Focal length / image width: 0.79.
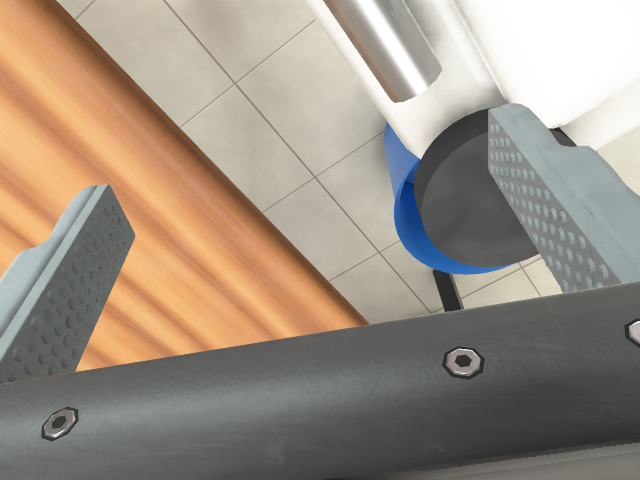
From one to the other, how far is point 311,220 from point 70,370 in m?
1.252

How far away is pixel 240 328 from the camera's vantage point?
47.5 cm

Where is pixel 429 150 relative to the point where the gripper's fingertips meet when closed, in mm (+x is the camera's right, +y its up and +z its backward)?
(73, 36, -161)

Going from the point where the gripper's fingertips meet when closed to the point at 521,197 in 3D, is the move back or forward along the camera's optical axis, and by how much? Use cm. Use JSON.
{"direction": "back", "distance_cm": 2.7}

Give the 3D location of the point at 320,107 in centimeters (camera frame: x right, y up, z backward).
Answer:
(0.1, 30.8, -118.2)

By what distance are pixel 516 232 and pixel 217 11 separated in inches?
36.83

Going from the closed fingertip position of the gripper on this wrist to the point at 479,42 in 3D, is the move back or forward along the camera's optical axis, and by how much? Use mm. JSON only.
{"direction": "forward", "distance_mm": 107}

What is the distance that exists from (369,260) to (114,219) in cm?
131.7

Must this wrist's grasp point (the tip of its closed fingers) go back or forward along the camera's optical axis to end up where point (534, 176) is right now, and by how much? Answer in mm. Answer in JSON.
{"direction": "back", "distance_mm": 39}

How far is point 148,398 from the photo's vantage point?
0.212 ft

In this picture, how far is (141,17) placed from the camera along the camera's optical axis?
1.061 metres

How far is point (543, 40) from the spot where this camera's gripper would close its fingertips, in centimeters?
16.7

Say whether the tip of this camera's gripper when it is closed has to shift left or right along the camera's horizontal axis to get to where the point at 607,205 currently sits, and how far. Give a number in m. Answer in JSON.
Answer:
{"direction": "right", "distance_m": 0.060}

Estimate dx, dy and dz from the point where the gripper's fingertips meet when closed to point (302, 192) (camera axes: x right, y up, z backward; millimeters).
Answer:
(-39, 104, -1163)

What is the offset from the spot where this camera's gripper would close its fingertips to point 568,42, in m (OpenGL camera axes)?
(0.127, 0.077, -0.095)

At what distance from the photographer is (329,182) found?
4.261ft

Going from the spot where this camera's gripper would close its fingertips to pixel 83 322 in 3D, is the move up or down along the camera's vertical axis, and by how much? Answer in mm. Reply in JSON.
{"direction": "down", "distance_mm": 39}

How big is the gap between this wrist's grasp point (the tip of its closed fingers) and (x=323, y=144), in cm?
110.6

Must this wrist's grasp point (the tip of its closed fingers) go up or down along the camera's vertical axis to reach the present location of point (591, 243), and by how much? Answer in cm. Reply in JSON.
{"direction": "down", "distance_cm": 2.0}

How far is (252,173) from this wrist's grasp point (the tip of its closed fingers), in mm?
1149
